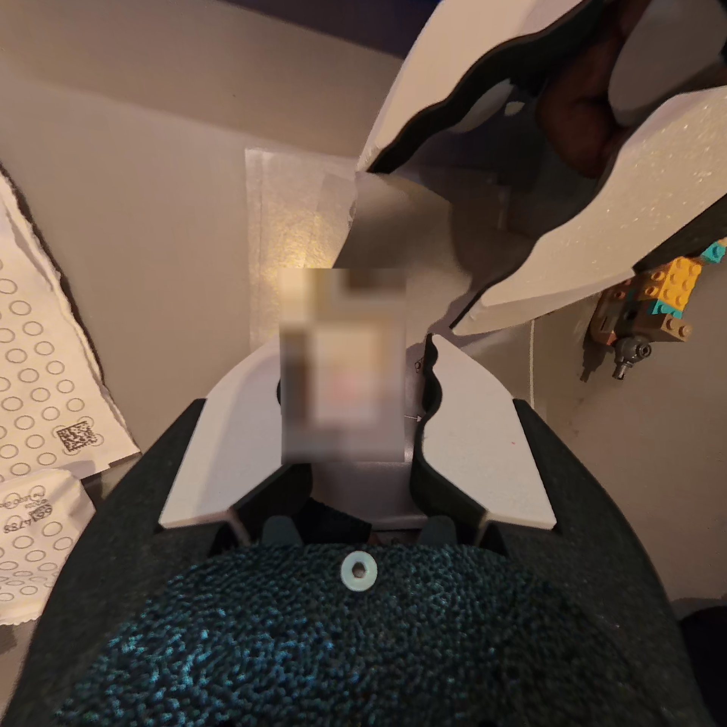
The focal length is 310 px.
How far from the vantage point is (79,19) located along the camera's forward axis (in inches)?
5.07

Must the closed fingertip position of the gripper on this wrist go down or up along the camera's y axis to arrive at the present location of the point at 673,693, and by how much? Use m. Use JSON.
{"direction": "down", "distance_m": 0.055}

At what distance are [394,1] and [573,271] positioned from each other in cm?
16.5

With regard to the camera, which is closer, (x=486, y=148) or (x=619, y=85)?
(x=619, y=85)

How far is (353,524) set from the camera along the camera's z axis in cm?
15.9

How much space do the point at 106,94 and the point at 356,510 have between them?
0.735 feet

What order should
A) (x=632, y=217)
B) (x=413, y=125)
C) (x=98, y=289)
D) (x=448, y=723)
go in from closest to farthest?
(x=448, y=723) < (x=632, y=217) < (x=413, y=125) < (x=98, y=289)

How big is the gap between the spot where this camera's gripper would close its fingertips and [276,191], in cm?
8.2

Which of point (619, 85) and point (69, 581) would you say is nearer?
point (69, 581)

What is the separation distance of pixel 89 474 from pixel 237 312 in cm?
10.1

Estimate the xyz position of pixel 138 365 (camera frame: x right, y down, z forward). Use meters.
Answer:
(-0.106, 0.001, 0.144)

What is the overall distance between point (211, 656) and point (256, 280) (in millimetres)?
138

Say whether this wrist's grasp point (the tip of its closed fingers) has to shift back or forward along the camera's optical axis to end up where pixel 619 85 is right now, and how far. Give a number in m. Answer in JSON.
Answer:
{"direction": "back", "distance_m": 0.046}

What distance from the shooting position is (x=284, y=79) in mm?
143

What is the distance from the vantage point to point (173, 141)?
138 mm

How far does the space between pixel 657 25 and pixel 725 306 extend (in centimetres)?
19.1

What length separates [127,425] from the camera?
0.14m

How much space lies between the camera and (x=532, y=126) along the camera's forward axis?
0.537 feet

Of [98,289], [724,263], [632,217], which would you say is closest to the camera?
[632,217]

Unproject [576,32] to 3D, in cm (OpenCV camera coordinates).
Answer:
(6.0, -9.3, 8.6)

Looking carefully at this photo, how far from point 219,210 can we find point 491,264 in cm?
14.1

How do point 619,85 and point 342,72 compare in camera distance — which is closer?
point 619,85

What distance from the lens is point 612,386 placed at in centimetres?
18.5

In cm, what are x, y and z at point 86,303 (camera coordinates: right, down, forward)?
(-12.5, -2.7, 13.8)

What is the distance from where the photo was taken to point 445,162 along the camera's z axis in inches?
6.24

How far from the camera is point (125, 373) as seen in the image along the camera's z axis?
0.470 ft

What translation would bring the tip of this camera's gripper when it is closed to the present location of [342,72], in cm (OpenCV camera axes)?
(-1.0, -12.9, 0.4)
